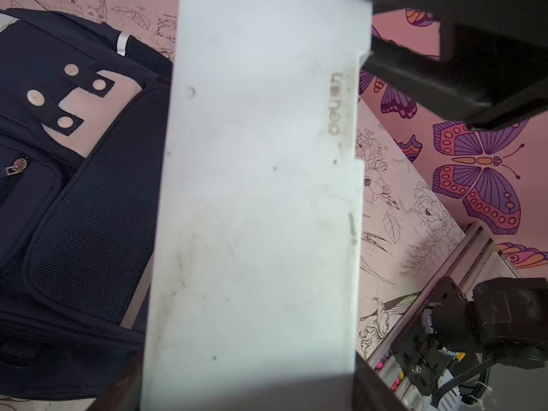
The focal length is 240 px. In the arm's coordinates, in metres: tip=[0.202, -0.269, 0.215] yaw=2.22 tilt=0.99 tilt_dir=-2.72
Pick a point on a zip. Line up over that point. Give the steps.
Zip: at (11, 173)
Going straight down, the gripper lands at: (243, 354)
Error right in the picture ≈ -0.177 m
Error up in the picture ≈ 0.139 m
Picture right, in the arm's axes = (cos(yaw), sin(yaw)) = (cos(2.22), sin(2.22)) = (-0.605, 0.797)
Picture up, in the arm's axes = (-sin(yaw), cos(yaw)) = (-0.797, -0.605)
Move = error right * picture right + error up * picture up = -0.177 * (-0.605, 0.797) + 0.139 * (-0.797, -0.605) = (-0.004, -0.225) m
New position = tip + move = (0.202, -0.269) + (-0.004, -0.225) = (0.198, -0.494) m
Length of the move = sqrt((-0.004)^2 + (-0.225)^2) = 0.225 m
Lined up already (within 0.02 m)? 0.225 >= 0.02, so no
